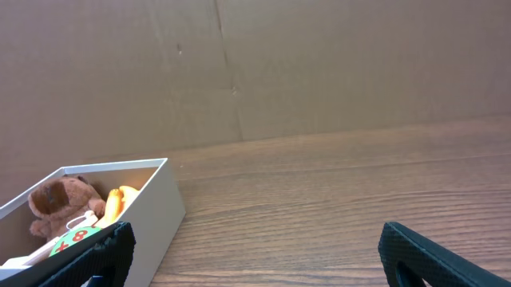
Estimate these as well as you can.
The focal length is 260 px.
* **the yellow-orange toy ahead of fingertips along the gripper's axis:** 23.4 cm
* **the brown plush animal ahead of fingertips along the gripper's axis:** 20.5 cm
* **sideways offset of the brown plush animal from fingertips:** Left: 25.7 cm
